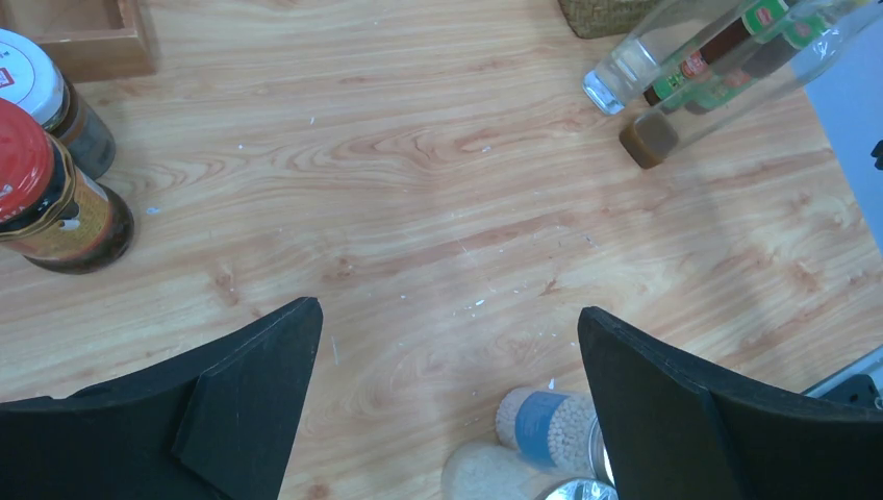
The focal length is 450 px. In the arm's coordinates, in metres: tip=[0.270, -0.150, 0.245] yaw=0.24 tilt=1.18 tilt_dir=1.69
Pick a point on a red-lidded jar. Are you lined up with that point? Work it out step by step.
Red-lidded jar: at (66, 218)
Where the gripper would land if lowered straight down: (363, 354)
Offset right in the image ≈ -0.179 m
Offset up in the image ≈ 0.059 m
Image right, in the arm's axes = (cos(yaw), sin(yaw)) = (cos(0.24), sin(0.24)) = (0.971, 0.238)
Image up, in the arm's axes = (-sin(yaw), cos(yaw)) = (-0.238, 0.971)
Move = offset right · image right + offset up · image up = -0.179 · (0.971, 0.238) + 0.059 · (-0.238, 0.971) = (-0.188, 0.015) m
Target = tip + move = (0.270, -0.150) + (-0.188, 0.015) = (0.082, -0.135) m
Distance to move = √((-0.188)² + 0.015²) = 0.189 m
Lined up (within 0.02 m)? 0.189 ≥ 0.02, so no
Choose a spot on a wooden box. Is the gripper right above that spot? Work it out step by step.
Wooden box: at (90, 33)
Where the gripper would land if lowered straight down: (363, 354)
Offset right in the image ≈ -0.213 m
Offset up in the image ≈ 0.204 m
Image right, in the arm's axes = (cos(yaw), sin(yaw)) = (cos(0.24), sin(0.24)) = (0.971, 0.238)
Image up, in the arm's axes = (-sin(yaw), cos(yaw)) = (-0.238, 0.971)
Move = offset right · image right + offset up · image up = -0.213 · (0.971, 0.238) + 0.204 · (-0.238, 0.971) = (-0.255, 0.147) m
Target = tip + move = (0.270, -0.150) + (-0.255, 0.147) = (0.015, -0.003) m
Distance to move = √((-0.255)² + 0.147²) = 0.294 m
Lined up (within 0.02 m)? 0.294 ≥ 0.02, so no
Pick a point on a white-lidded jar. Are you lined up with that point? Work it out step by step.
White-lidded jar: at (34, 88)
Where the gripper would land if lowered straight down: (363, 354)
Offset right in the image ≈ -0.207 m
Offset up in the image ≈ 0.131 m
Image right, in the arm's axes = (cos(yaw), sin(yaw)) = (cos(0.24), sin(0.24)) = (0.971, 0.238)
Image up, in the arm's axes = (-sin(yaw), cos(yaw)) = (-0.238, 0.971)
Move = offset right · image right + offset up · image up = -0.207 · (0.971, 0.238) + 0.131 · (-0.238, 0.971) = (-0.232, 0.078) m
Target = tip + move = (0.270, -0.150) + (-0.232, 0.078) = (0.038, -0.072) m
Distance to move = √((-0.232)² + 0.078²) = 0.245 m
Lined up (within 0.02 m)? 0.245 ≥ 0.02, so no
